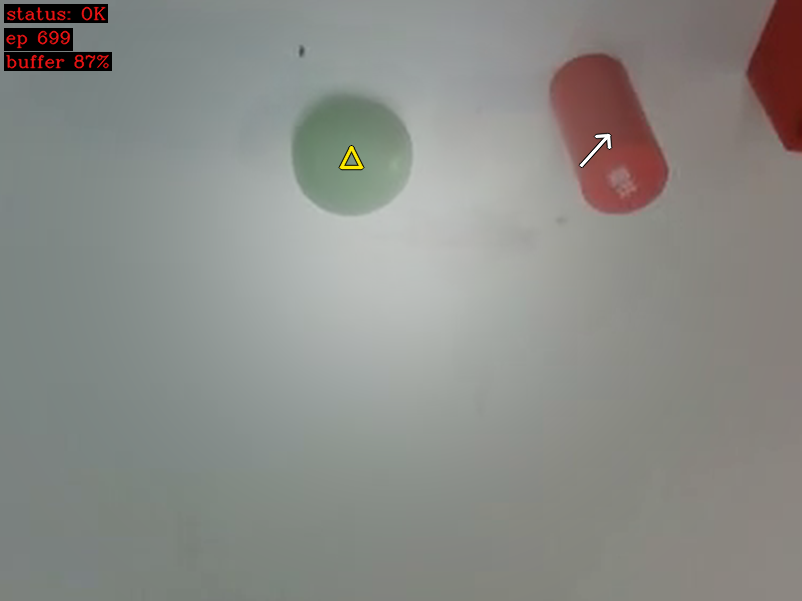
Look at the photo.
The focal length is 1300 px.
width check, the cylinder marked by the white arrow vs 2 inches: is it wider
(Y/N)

N

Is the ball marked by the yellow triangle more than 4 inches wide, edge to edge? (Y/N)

N

